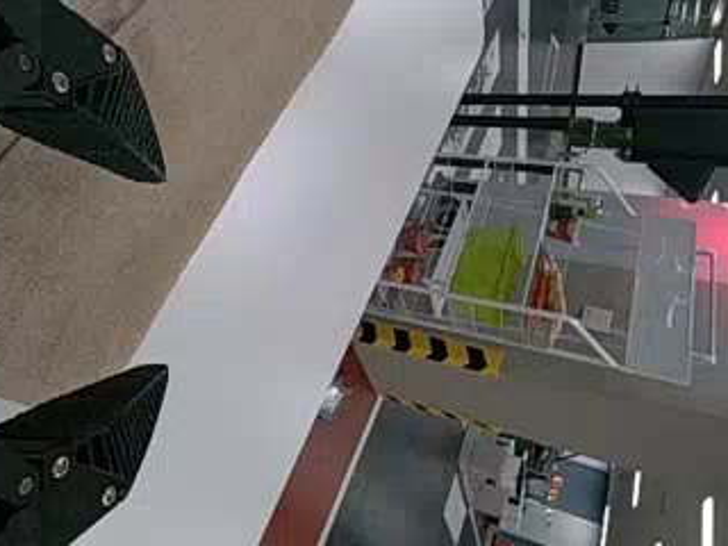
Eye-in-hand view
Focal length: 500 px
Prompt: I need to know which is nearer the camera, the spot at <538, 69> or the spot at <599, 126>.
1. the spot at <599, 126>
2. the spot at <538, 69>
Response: 2

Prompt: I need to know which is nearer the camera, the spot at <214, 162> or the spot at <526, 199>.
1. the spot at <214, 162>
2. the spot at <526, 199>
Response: 1

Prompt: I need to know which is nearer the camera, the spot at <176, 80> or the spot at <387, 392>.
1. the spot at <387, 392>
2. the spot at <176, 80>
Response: 2

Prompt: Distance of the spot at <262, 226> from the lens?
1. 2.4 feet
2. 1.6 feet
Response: 2

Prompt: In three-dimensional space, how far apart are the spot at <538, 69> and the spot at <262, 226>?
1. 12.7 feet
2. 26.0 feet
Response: 2

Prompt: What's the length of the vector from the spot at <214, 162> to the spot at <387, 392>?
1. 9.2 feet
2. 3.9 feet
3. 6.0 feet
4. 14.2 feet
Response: 1

